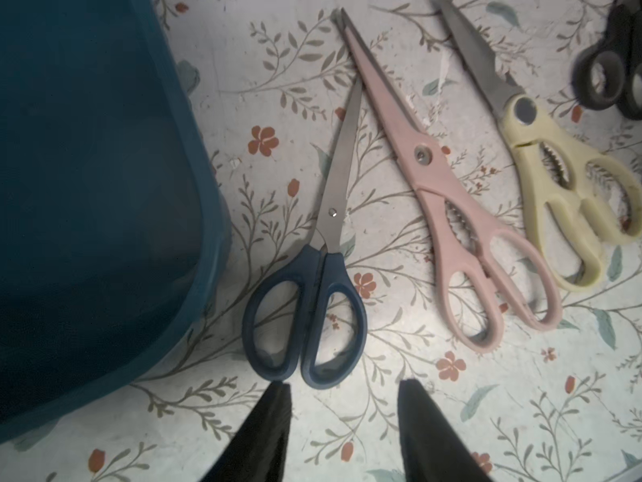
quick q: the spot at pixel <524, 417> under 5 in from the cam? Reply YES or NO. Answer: NO.
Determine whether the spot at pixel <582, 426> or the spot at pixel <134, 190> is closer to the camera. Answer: The spot at pixel <134, 190>.
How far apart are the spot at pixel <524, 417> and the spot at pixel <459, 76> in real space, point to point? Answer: 8 in.
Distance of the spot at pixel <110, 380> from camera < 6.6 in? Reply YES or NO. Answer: YES.
